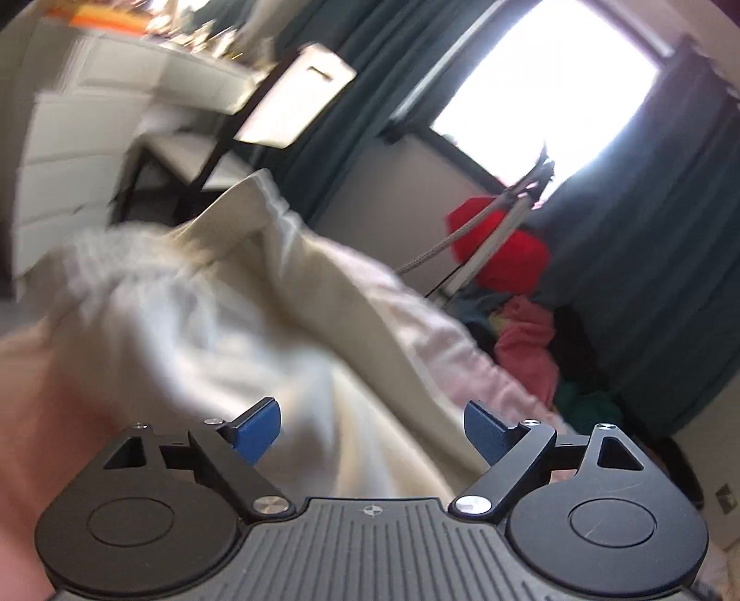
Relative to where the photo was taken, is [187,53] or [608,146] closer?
[187,53]

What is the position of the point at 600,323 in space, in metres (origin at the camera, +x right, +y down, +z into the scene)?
(1.110, -0.002, 1.446)

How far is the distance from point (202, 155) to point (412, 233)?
3.259 ft

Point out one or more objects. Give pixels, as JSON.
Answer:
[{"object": "white garment", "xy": [194, 333]}]

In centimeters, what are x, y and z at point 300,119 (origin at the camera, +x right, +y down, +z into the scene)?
(-26.5, -73.3, 107.3)

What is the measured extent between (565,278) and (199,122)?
6.204 ft

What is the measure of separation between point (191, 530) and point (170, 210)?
1.806 meters

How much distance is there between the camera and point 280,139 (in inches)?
43.40

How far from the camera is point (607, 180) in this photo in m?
1.192

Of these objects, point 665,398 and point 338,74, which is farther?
point 665,398

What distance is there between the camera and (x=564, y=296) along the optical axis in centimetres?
143.7

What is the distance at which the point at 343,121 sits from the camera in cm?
140.8

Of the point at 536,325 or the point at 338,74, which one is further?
the point at 536,325

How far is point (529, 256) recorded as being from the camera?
3.785 feet

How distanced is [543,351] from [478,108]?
3.882 feet

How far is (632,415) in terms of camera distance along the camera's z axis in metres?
1.524

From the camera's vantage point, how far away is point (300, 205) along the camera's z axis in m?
1.599

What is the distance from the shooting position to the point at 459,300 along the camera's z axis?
1402 millimetres
